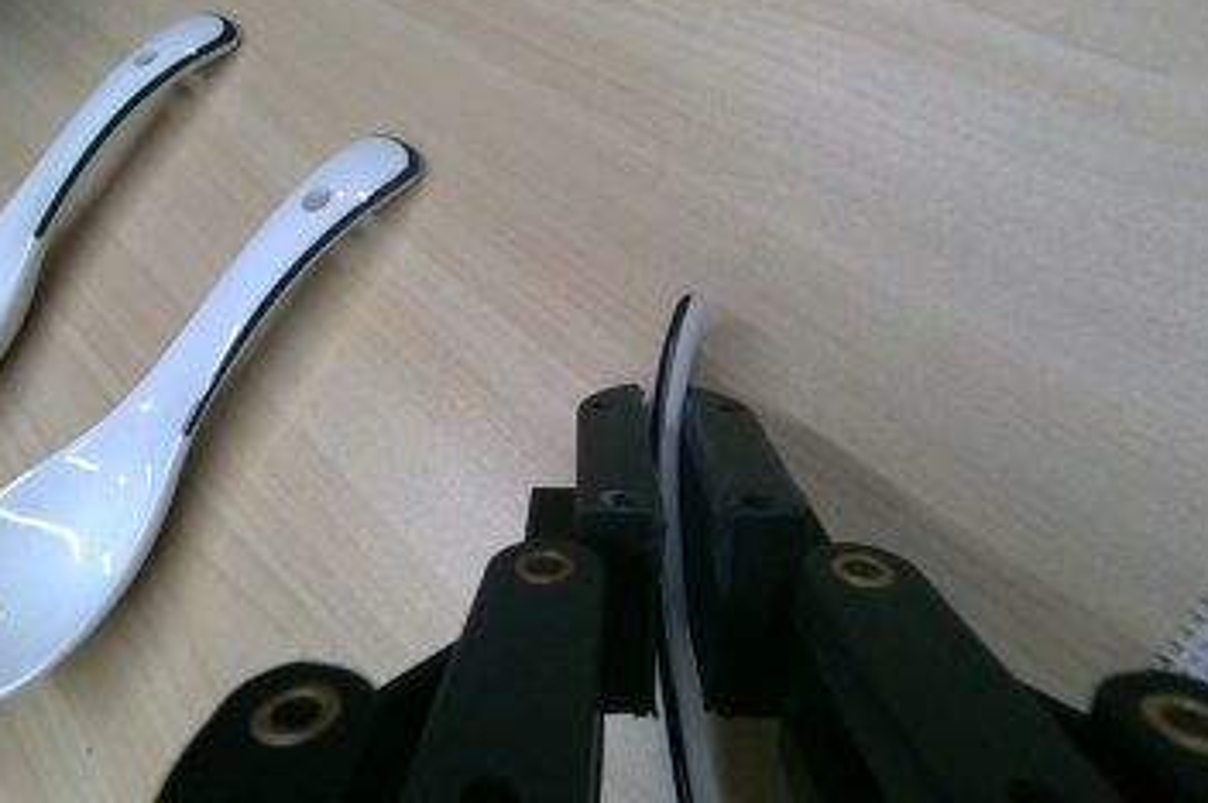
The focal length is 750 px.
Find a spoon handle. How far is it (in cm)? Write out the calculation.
Location: (372, 169)
Edges: (147, 420), (393, 139)
Span in the image = √((393 − 147)² + (420 − 139)²) = 373 px
True span ≈ 7.2 cm
Distance = focal length × true span ÷ span in the image = 750 × 7.2 ÷ 373 = 14.5 cm
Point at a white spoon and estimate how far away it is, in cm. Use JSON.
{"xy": [8, 588], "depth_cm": 14.0}
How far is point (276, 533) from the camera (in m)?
0.138
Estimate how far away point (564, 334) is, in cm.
12.7
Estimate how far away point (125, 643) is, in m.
0.144
